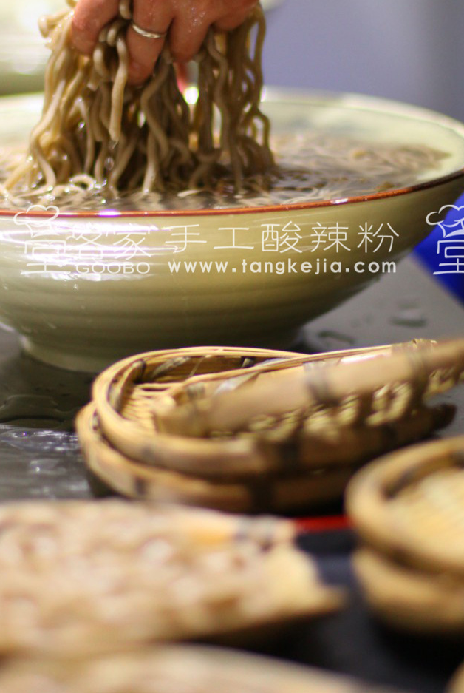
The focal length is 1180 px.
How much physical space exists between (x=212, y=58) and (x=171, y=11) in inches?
4.2

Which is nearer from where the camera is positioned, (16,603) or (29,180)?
(16,603)

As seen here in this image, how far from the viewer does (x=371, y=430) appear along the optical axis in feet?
2.17

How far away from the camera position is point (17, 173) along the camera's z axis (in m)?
1.03

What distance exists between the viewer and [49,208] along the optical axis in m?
0.90

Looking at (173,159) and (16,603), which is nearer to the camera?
(16,603)

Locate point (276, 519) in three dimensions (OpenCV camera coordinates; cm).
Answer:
(2, 9, 61)

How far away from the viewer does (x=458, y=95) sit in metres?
4.15

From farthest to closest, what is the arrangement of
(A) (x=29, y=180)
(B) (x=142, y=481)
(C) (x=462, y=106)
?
1. (C) (x=462, y=106)
2. (A) (x=29, y=180)
3. (B) (x=142, y=481)

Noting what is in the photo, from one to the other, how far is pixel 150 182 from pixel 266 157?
132 mm

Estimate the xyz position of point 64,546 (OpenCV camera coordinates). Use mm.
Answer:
(-76, 91, 545)

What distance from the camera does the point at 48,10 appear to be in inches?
89.3

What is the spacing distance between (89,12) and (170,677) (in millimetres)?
637

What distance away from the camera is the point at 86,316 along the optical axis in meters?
0.88

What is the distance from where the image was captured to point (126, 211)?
0.91 m

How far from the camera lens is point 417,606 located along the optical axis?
51cm

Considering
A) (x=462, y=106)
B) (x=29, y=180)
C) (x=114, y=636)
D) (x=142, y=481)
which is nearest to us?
(x=114, y=636)

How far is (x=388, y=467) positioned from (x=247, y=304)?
338mm

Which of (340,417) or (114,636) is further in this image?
(340,417)

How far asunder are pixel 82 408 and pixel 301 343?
25 cm

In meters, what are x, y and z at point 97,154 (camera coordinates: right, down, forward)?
(-0.12, -0.18, 1.07)

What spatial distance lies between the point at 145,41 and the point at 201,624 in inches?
23.7

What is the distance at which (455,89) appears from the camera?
13.7ft
